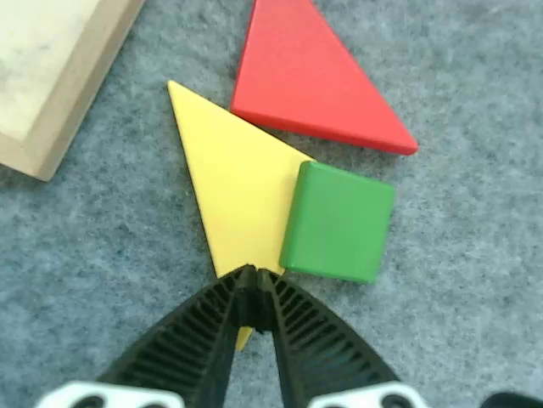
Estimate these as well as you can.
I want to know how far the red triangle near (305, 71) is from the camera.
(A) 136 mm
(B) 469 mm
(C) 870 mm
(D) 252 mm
(A) 136 mm
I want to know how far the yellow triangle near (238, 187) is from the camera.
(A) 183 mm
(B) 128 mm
(B) 128 mm
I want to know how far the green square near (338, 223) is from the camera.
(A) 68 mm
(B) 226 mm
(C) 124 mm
(C) 124 mm
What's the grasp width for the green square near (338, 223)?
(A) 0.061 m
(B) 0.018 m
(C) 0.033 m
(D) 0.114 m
(C) 0.033 m
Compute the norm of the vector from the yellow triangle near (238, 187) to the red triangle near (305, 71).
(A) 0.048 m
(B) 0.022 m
(A) 0.048 m
